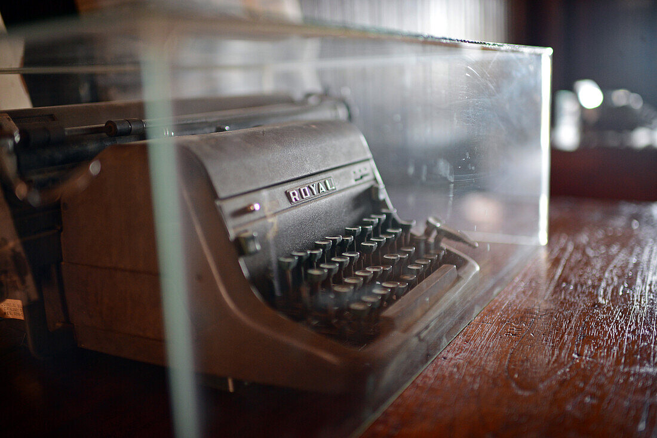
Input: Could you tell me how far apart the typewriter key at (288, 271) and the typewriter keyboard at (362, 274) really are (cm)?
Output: approx. 8.4 cm
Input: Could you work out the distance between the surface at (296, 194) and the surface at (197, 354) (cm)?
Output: approx. 20.9 cm
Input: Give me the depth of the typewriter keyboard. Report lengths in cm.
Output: approx. 83.7 cm
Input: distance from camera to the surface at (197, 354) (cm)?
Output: approx. 76.4 cm
